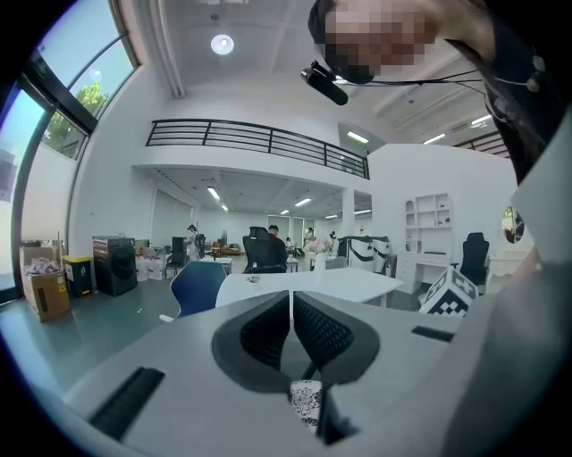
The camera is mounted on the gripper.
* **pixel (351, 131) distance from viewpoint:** 414 centimeters
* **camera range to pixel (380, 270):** 248 centimeters
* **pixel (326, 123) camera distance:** 333 centimeters
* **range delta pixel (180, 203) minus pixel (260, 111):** 160 centimeters
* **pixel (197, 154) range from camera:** 214 centimeters
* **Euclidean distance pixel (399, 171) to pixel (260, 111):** 369 centimeters
